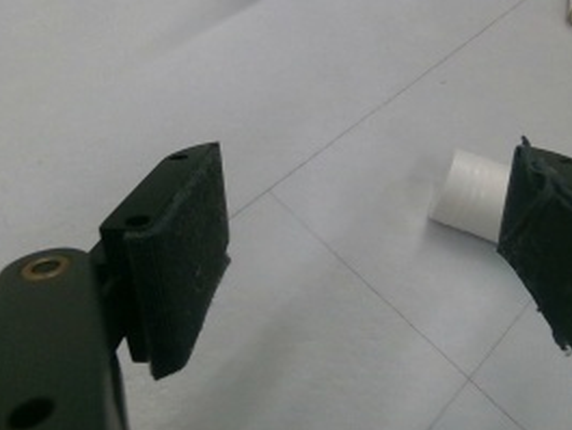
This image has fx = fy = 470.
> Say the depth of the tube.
14.5 centimetres
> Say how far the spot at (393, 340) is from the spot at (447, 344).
1.7 centimetres
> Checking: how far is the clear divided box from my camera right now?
I can't answer that: there isn't a clear divided box in the photo.
